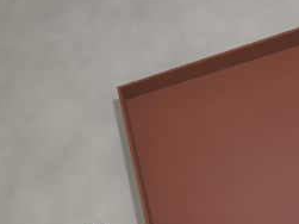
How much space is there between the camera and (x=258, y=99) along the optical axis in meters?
0.292

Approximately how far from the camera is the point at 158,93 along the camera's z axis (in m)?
0.315

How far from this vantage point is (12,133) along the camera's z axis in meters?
0.332

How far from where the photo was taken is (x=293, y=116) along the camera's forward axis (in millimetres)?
279

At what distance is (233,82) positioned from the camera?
0.305m

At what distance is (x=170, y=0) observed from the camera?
374 millimetres

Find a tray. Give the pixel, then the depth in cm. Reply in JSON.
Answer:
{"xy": [281, 205], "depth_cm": 24.6}

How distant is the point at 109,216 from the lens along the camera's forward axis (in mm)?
267
